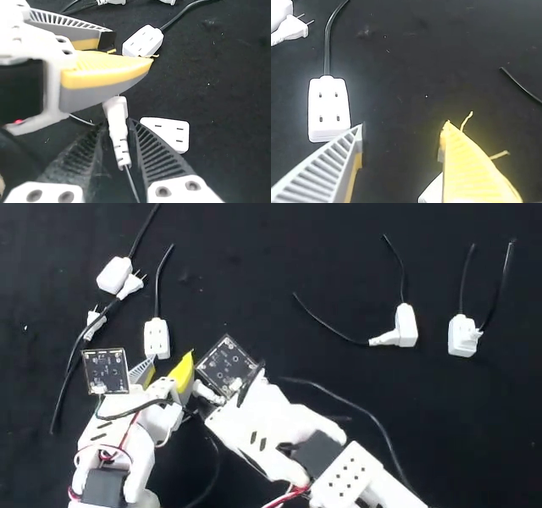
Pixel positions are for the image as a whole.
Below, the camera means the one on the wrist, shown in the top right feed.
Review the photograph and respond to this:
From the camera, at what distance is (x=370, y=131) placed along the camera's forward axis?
220 mm

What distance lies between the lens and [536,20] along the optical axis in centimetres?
38.2

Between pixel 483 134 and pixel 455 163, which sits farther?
pixel 483 134

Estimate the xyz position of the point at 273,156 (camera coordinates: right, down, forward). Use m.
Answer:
(-0.094, 0.039, 0.187)

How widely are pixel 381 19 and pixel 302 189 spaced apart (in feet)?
0.82

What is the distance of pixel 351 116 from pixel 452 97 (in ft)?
0.34

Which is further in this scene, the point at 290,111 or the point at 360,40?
the point at 360,40

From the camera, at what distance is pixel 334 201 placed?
0.08m

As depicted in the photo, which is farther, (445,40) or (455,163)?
(445,40)

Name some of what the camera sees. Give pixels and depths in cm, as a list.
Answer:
- white double outlet socket (327,108): 19.4 cm

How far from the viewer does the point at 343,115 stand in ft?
0.64

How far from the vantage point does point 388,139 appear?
22.1cm

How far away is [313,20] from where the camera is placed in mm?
270

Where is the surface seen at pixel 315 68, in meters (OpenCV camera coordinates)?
(-0.083, -0.030, 0.237)

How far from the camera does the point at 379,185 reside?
0.658 feet

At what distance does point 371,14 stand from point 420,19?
2.37 inches

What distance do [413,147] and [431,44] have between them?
128 mm

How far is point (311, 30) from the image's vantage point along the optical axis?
261 millimetres
